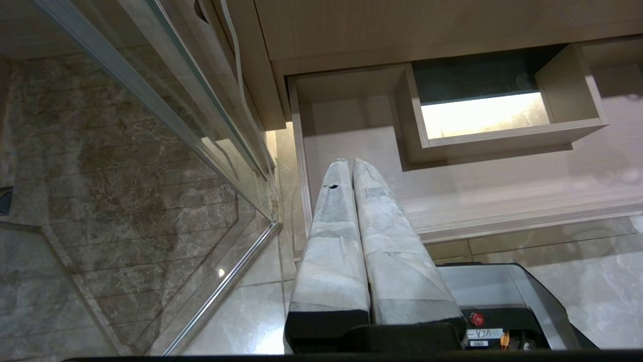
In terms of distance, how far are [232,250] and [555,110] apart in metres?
0.95

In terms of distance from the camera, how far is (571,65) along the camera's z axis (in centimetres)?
76.1

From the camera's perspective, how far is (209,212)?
1.01 meters

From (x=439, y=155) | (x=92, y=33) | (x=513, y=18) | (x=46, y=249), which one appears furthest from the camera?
(x=46, y=249)

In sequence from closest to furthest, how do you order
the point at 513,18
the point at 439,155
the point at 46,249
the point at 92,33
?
the point at 92,33
the point at 513,18
the point at 439,155
the point at 46,249

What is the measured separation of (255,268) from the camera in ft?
3.23

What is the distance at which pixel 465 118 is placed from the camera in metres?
0.88

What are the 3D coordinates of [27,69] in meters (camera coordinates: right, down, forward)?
(-1.016, -0.414, 1.138)

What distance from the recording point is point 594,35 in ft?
2.25

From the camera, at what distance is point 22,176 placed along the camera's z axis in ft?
3.41

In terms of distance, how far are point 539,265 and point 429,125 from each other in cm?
57.4

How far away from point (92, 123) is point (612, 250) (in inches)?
67.74

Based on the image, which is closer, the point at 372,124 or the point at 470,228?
the point at 470,228

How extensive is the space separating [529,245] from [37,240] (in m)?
1.46

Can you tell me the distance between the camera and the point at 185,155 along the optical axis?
40.89 inches

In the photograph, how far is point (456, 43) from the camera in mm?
640

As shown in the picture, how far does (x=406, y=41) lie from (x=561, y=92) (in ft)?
1.56

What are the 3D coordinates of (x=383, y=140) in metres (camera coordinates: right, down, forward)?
(0.159, -0.119, 0.824)

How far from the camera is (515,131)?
0.70m

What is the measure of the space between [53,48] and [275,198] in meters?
0.93

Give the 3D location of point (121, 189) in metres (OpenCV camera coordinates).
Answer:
(-0.623, 0.004, 1.022)

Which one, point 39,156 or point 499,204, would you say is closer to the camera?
point 499,204
